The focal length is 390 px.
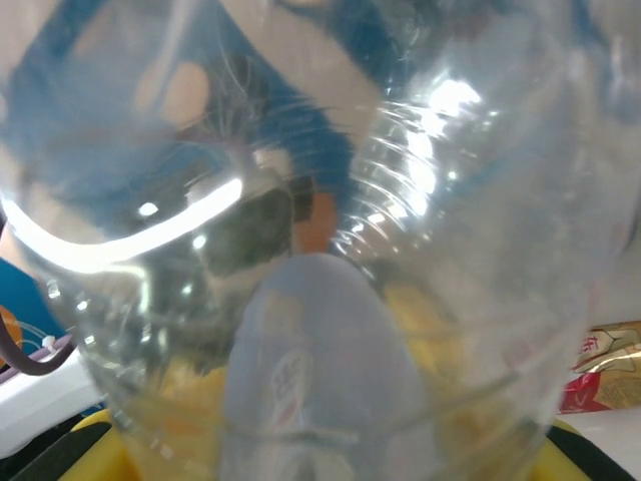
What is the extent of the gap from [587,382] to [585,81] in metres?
0.264

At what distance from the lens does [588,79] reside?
0.894 ft

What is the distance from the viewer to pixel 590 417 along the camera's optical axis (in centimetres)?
38.5

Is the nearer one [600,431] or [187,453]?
[187,453]

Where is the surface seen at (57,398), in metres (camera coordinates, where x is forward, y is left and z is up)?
(0.322, 0.215, -0.130)

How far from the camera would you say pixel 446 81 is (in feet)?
0.764

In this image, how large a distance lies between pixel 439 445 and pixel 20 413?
40.0 centimetres

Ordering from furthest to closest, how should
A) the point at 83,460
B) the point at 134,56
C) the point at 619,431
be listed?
the point at 619,431, the point at 134,56, the point at 83,460

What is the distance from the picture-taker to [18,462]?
0.370 metres

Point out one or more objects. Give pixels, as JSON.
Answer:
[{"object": "blue-labelled clear plastic bottle", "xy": [321, 251]}]

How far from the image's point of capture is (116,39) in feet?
0.590

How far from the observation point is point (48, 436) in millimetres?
381

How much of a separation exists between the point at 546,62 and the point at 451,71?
0.078 metres

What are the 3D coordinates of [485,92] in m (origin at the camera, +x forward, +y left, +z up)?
(0.241, -0.103, 0.091)

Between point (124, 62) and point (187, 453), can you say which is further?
point (124, 62)

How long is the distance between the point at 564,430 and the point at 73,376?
347mm

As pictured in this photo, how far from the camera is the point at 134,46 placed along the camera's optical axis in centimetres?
18.0

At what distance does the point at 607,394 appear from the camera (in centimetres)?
35.5
